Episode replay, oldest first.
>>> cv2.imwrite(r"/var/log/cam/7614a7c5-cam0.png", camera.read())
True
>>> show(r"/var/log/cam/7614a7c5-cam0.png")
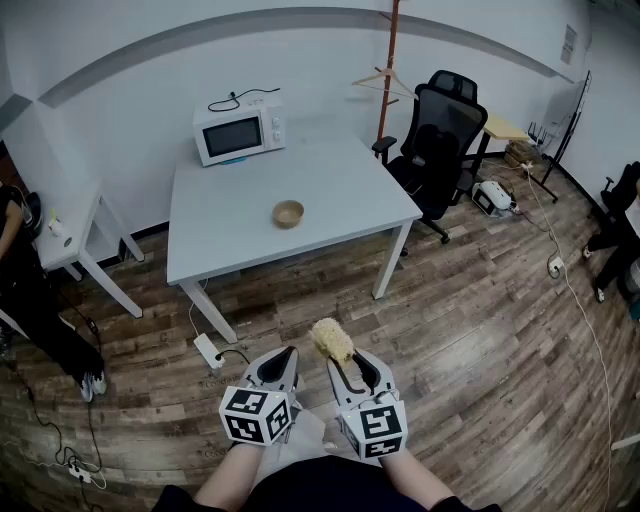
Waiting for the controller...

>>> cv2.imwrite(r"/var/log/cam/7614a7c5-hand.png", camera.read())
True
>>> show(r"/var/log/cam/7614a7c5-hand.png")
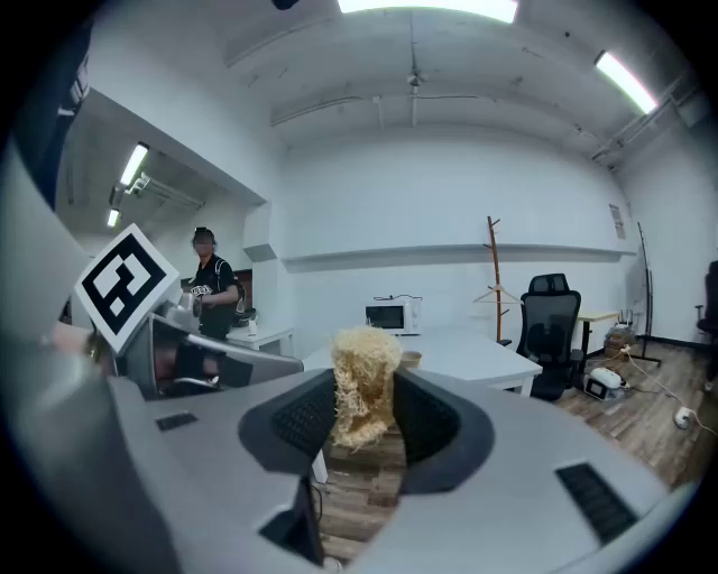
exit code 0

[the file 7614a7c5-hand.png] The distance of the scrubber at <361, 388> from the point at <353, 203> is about 6 feet.
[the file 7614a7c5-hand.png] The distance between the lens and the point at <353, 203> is 5 feet.
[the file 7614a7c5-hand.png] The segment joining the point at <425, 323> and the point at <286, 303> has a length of 5 feet.
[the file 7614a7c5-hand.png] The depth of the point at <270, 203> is 5 feet.
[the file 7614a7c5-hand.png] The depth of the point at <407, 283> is 5 feet.
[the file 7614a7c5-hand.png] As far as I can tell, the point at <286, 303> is 6 feet from the camera.
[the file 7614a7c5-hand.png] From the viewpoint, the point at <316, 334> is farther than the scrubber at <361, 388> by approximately 6 feet.
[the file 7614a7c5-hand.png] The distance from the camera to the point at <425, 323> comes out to 5 feet.
